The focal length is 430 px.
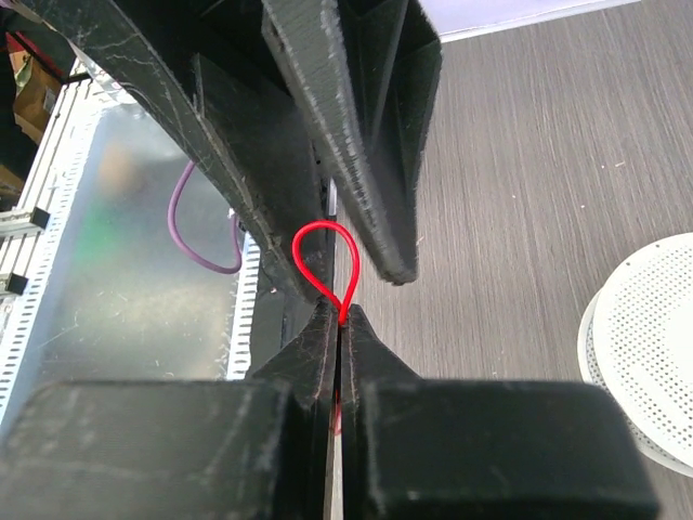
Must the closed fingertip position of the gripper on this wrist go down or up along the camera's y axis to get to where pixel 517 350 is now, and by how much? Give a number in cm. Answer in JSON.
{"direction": "down", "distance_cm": 7.4}

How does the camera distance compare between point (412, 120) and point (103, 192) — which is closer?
point (412, 120)

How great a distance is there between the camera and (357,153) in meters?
0.103

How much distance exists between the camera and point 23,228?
2.252ft

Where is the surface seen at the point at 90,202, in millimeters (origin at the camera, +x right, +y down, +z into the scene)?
(-424, -95, 691)

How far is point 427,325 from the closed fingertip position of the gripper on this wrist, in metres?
0.330

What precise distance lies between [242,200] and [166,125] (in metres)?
0.029

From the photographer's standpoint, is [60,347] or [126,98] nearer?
[60,347]

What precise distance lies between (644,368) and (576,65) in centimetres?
39.4

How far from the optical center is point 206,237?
59.4cm

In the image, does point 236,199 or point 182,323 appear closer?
point 236,199

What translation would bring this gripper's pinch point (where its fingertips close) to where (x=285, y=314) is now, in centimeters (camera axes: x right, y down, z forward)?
(-7.3, 4.8, 36.2)

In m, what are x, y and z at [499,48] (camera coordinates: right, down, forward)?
(0.209, -0.291, 0.580)

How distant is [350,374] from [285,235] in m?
0.056

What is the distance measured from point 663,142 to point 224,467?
0.584 meters

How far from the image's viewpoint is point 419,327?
1.522 ft

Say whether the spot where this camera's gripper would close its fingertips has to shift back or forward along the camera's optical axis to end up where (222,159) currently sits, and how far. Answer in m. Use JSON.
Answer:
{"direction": "back", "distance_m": 0.034}

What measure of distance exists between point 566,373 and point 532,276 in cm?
10.3

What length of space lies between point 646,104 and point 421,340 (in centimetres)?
38.1

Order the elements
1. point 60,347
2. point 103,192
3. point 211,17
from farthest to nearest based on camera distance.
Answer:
point 103,192, point 60,347, point 211,17

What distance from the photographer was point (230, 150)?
115mm

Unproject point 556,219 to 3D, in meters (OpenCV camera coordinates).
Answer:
(0.230, -0.045, 0.468)

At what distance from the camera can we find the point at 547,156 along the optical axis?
499 millimetres

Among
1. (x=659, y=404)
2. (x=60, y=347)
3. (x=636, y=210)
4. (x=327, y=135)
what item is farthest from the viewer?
(x=60, y=347)

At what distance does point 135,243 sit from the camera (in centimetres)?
62.7

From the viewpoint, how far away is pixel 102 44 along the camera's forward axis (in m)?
0.106

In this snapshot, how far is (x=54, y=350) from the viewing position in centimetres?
59.1
